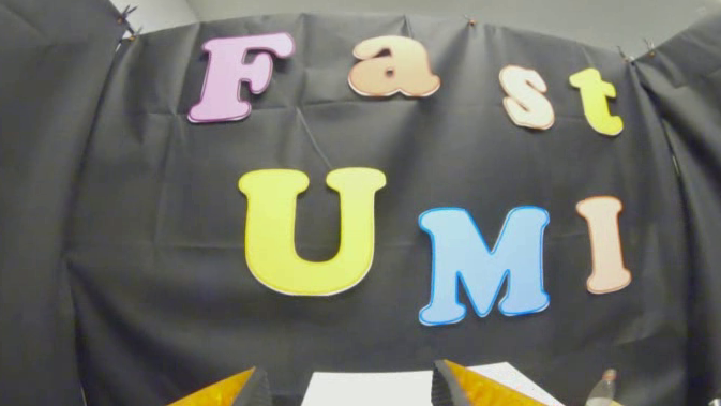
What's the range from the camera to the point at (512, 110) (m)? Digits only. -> 0.921
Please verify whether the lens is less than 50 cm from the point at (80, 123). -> No.
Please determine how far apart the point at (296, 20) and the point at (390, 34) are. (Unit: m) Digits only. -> 0.312
